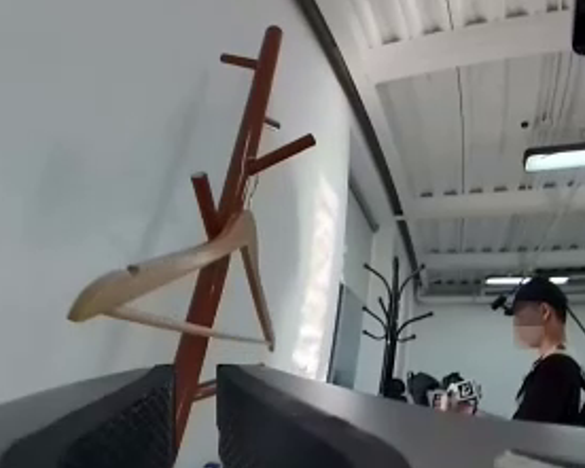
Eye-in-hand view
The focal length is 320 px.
Which of the two, the coat rack located at x=229, y=206 or the spot at pixel x=321, y=134, is further from the camera? Return JSON.
Answer: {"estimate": "spot at pixel x=321, y=134"}
Which of the two, the spot at pixel x=145, y=159 or the spot at pixel x=429, y=272, is further from the camera? Return JSON.
Answer: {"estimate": "spot at pixel x=429, y=272"}
Which of the two, the spot at pixel x=132, y=58 or the spot at pixel x=384, y=174, is further from the camera? Return JSON.
Answer: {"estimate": "spot at pixel x=384, y=174"}
Which of the two, the spot at pixel x=408, y=212 or the spot at pixel x=456, y=270, is further from the camera? Return JSON.
Answer: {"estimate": "spot at pixel x=456, y=270"}
How far off is the spot at pixel x=132, y=58 from the coat rack located at x=229, y=206, in m? Return JSON.
Answer: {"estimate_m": 0.41}
I want to know how far the spot at pixel x=429, y=272 is from the spot at pixel x=408, y=212. Give it in m. Return JSON.
Answer: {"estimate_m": 2.07}
How far off is the spot at pixel x=321, y=134 from the spot at pixel x=145, y=159, in m? Return JSON.
Answer: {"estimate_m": 1.08}
what's the real distance the spot at pixel x=456, y=270 to the spot at pixel x=384, y=174
Give it in m. Return JSON.
Answer: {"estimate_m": 2.85}
